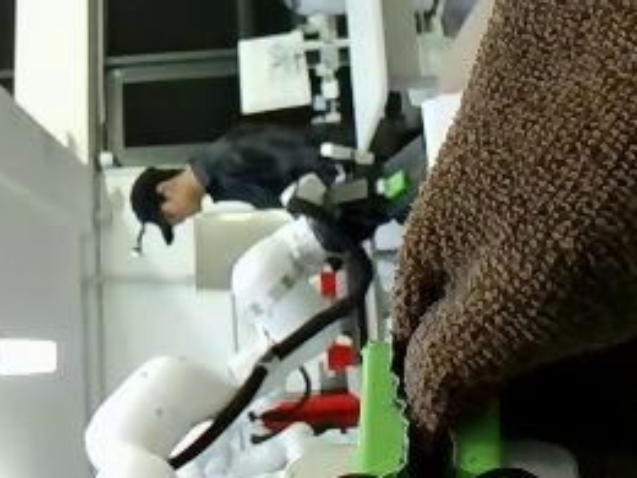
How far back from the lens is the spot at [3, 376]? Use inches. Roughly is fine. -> about 162 inches
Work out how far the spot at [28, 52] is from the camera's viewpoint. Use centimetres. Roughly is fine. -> about 562 centimetres
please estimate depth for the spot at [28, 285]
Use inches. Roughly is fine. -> about 182 inches
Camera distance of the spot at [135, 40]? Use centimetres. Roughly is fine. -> about 599 centimetres
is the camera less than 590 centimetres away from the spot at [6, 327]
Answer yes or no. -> yes
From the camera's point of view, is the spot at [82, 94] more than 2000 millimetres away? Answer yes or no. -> yes
